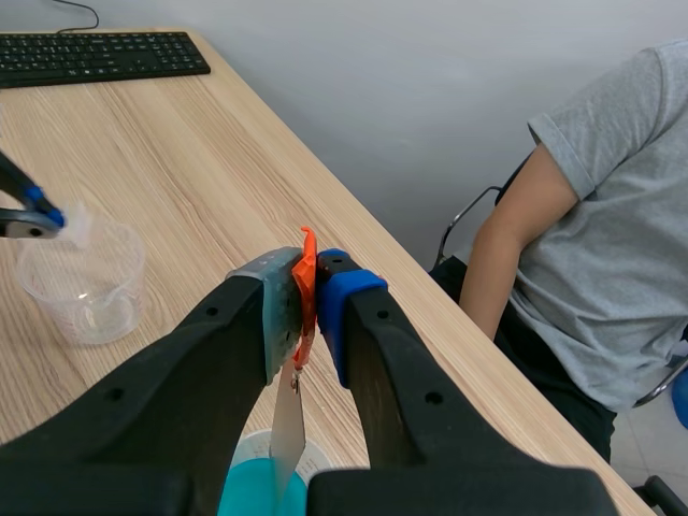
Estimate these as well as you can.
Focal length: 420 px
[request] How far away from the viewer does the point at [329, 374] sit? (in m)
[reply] 0.44 m
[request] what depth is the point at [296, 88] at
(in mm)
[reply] 875 mm
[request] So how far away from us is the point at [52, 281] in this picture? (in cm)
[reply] 40 cm
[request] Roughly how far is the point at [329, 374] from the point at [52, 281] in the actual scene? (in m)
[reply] 0.28 m
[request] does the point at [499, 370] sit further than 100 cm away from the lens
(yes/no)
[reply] No
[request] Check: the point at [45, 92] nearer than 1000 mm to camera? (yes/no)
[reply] Yes
